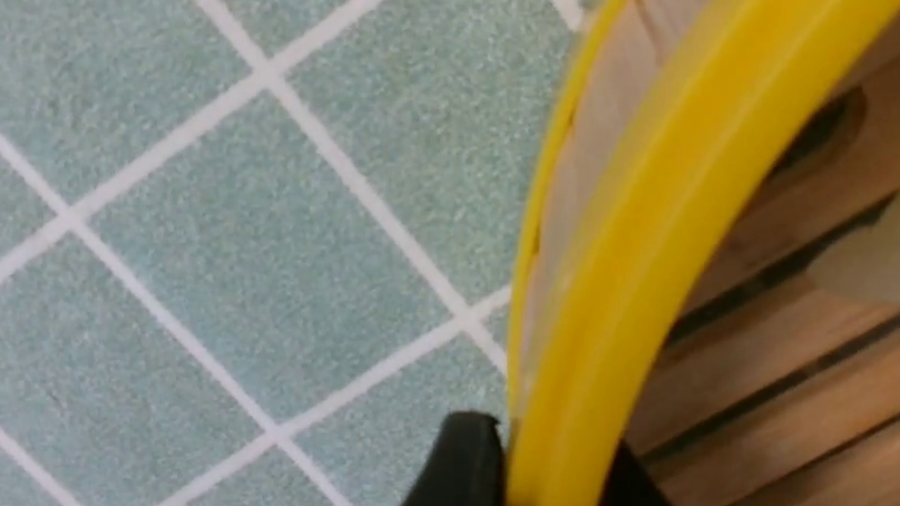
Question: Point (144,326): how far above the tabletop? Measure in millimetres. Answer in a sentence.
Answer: It's 0 mm up.

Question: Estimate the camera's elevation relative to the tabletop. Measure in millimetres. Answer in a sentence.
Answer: The camera is at 136 mm.

